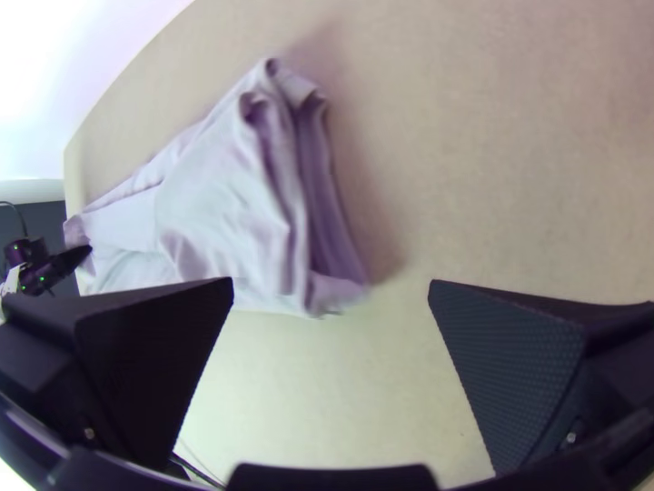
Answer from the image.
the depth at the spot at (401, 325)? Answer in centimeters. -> roughly 21 cm
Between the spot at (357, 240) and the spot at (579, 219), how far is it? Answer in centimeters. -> roughly 15 cm
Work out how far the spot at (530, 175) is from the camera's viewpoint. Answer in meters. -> roughly 0.15 m
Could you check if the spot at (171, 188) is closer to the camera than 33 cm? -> yes
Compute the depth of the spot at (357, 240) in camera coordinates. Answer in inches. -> roughly 8 in
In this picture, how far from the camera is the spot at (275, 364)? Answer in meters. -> roughly 0.28 m
